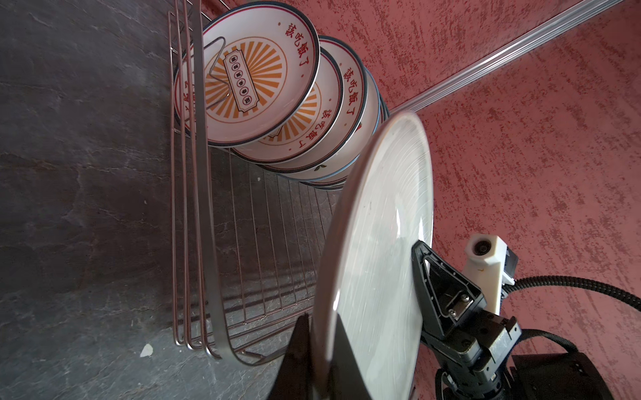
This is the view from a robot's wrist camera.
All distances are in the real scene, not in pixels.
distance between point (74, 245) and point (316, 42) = 0.269 m
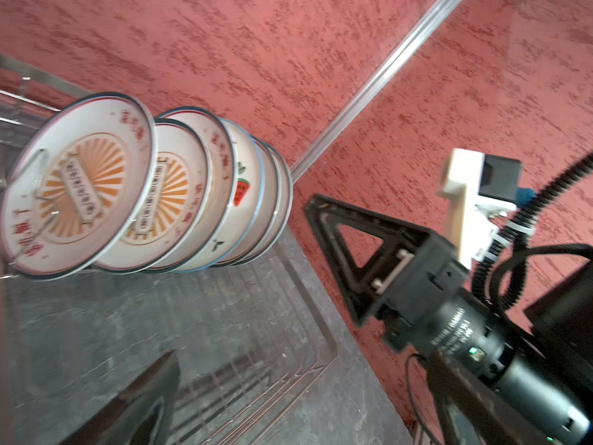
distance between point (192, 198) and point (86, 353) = 0.172 m
